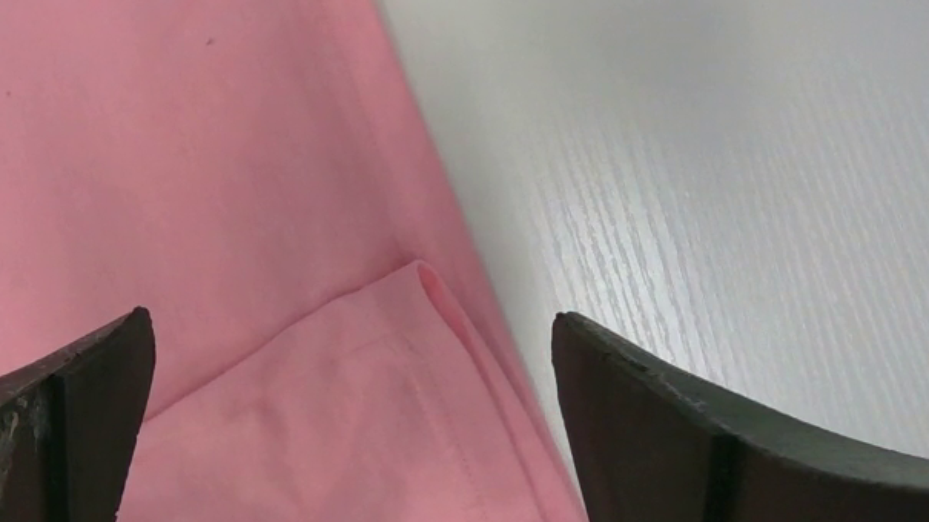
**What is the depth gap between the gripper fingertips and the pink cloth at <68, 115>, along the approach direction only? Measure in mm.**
Approx. 102 mm.

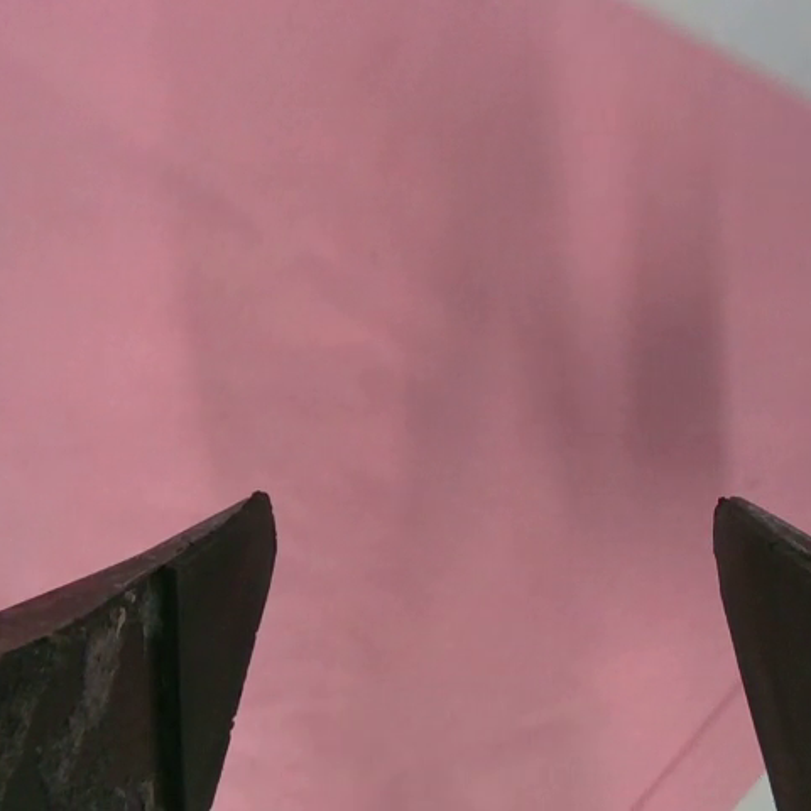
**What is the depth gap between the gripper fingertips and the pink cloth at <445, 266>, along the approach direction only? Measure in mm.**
Approx. 88 mm.

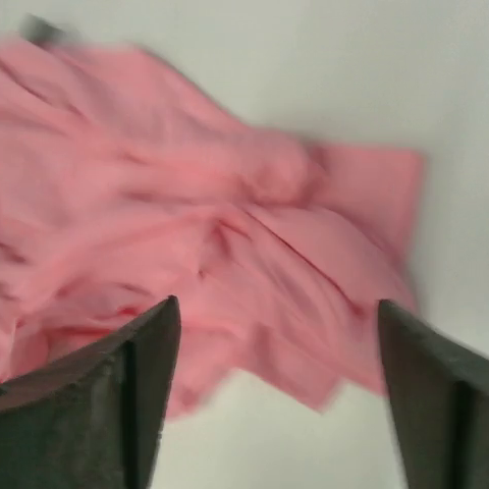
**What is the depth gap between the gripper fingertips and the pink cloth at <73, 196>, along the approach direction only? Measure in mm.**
Approx. 162 mm.

